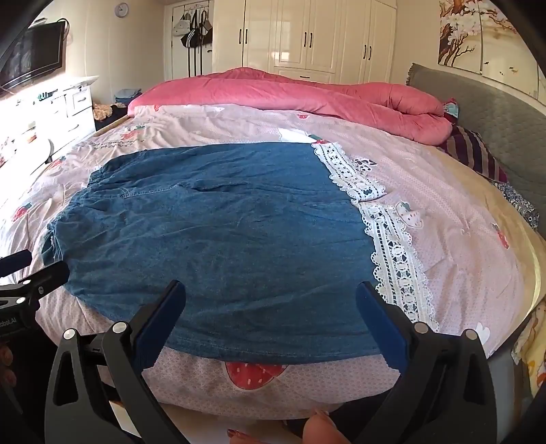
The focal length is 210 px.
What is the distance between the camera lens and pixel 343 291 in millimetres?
175

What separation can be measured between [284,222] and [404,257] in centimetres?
14.4

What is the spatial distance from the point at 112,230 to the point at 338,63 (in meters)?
2.930

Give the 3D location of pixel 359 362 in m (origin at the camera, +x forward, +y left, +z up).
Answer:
(0.141, -0.077, -0.120)

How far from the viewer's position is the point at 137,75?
1812mm

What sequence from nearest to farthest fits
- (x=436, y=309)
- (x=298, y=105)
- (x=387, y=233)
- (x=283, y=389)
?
(x=283, y=389) < (x=436, y=309) < (x=387, y=233) < (x=298, y=105)

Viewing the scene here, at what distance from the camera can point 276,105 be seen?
0.673 metres

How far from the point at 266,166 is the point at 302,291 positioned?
0.791 ft

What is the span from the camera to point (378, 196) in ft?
0.959

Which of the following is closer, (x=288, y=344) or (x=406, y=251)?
(x=288, y=344)

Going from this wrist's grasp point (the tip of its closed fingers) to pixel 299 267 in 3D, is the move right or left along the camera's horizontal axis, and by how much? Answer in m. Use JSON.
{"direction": "right", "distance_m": 0.026}

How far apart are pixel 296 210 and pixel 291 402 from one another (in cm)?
20.7

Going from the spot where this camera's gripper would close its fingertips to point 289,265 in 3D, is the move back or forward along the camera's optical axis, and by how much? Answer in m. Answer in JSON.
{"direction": "forward", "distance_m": 0.068}

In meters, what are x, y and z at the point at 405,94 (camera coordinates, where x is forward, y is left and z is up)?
(0.764, -0.702, 0.683)

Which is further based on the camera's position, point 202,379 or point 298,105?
point 298,105

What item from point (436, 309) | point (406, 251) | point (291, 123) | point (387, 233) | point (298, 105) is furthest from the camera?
point (298, 105)

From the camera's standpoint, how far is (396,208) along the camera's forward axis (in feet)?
0.914

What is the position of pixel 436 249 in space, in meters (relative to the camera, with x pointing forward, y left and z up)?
(0.215, -0.221, -0.032)

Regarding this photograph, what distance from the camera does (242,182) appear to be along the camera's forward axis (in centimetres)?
27.9

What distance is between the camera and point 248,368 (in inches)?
5.57

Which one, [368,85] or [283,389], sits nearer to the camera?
[283,389]

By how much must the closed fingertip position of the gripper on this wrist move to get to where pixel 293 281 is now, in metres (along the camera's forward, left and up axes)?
(0.055, -0.019, -0.015)

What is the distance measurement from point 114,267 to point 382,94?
1.237 m

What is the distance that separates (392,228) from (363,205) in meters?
0.054

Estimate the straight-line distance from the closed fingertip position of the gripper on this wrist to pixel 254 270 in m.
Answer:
0.063

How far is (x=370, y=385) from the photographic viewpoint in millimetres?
130

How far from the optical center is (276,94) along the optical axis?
0.663 m
